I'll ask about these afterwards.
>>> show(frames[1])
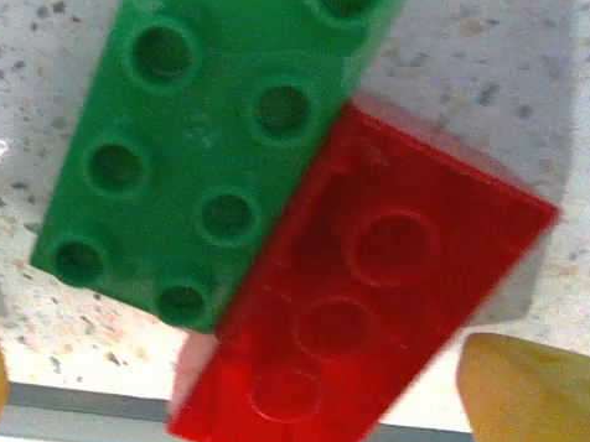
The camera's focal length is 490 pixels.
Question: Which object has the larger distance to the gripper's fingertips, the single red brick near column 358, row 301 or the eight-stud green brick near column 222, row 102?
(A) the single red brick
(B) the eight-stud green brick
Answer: B

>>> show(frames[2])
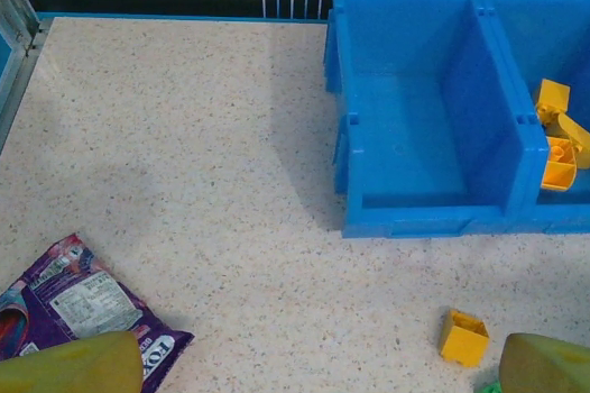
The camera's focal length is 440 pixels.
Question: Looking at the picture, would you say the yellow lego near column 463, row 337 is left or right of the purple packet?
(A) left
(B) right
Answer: B

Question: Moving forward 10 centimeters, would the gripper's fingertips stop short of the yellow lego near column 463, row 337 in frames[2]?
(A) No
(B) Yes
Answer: B

